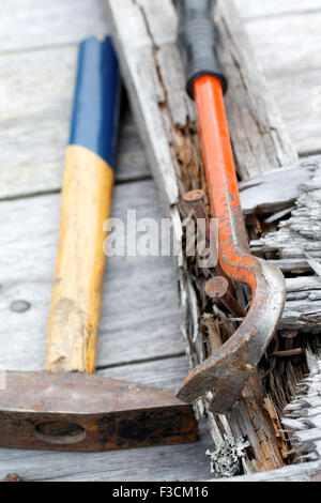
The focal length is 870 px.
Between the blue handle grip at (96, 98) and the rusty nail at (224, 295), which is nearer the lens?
The rusty nail

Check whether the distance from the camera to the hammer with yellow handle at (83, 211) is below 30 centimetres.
Nope

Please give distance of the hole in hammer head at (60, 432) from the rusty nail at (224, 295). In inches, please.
Approx. 5.2 inches

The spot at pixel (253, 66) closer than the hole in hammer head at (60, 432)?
Nope

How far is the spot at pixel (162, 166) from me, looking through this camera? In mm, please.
Approx. 561 millimetres

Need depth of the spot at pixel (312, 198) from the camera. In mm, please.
Approx. 502 millimetres

